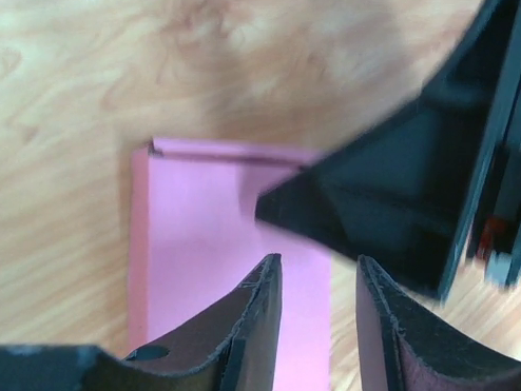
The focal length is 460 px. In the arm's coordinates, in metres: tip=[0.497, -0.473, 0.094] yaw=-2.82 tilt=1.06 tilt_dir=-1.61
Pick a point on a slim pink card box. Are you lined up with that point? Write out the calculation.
Slim pink card box: at (200, 242)
Going straight down, the gripper lands at: (237, 255)
Gap right in the picture ≈ -0.024 m
Gap up in the picture ≈ 0.006 m
Picture right, in the arm's axes = (cos(yaw), sin(yaw)) = (cos(-2.82), sin(-2.82)) = (-0.949, -0.316)
Picture up, in the arm's axes = (-sin(yaw), cos(yaw)) = (0.316, -0.949)
Move = gap right × picture right + gap up × picture up = -0.024 × (-0.949, -0.316) + 0.006 × (0.316, -0.949) = (0.025, 0.002) m
Target = tip + move = (0.497, -0.473) + (0.025, 0.002) = (0.522, -0.471) m
Distance to move = √(0.025² + 0.002²) = 0.025 m
Lined up (within 0.02 m)? 0.025 ≥ 0.02, so no
